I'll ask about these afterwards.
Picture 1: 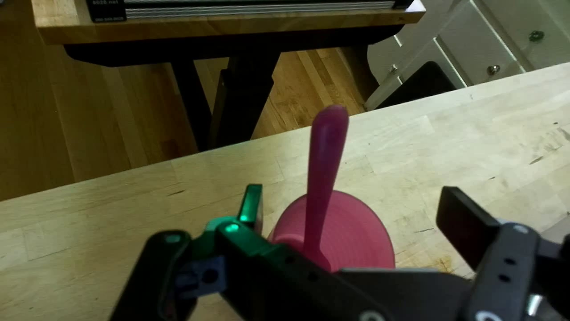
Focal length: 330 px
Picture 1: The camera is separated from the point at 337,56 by 1631mm.
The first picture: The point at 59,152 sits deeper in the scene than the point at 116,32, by 663mm.
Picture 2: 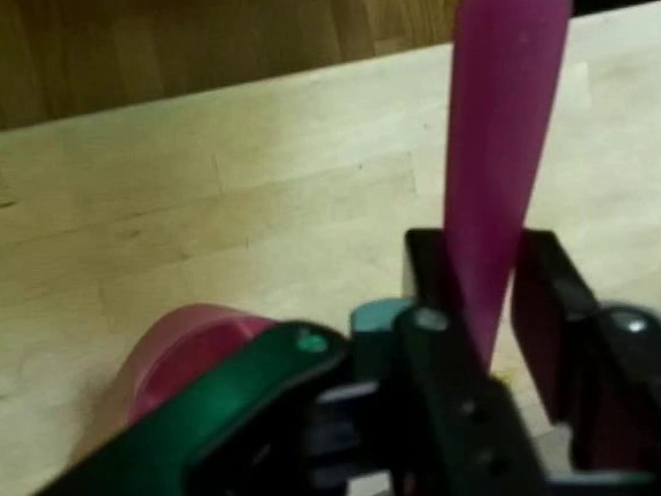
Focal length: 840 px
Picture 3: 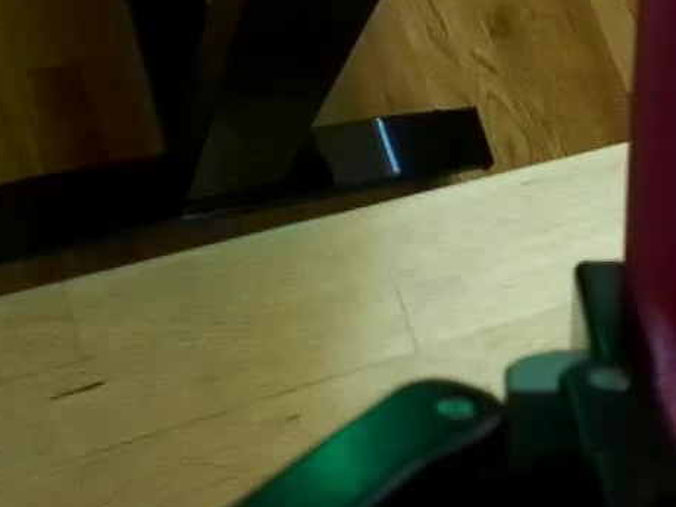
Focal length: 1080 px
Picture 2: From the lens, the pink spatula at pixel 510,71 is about 136mm away.
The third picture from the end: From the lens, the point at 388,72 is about 1353mm away.
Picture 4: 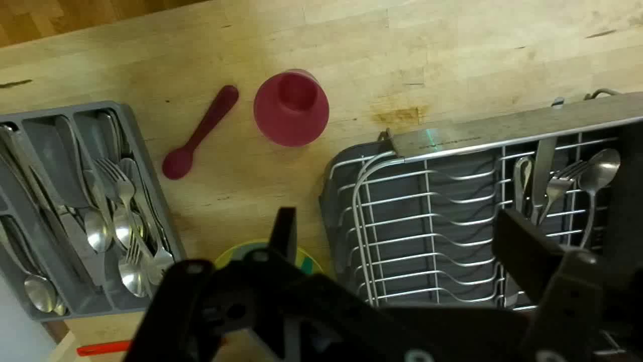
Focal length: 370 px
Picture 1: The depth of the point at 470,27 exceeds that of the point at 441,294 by 920mm.
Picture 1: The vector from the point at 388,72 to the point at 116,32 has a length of 1159mm.
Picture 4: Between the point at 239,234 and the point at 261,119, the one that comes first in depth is the point at 261,119.
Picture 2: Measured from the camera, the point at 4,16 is 1125mm away.
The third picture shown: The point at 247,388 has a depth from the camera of 292mm.
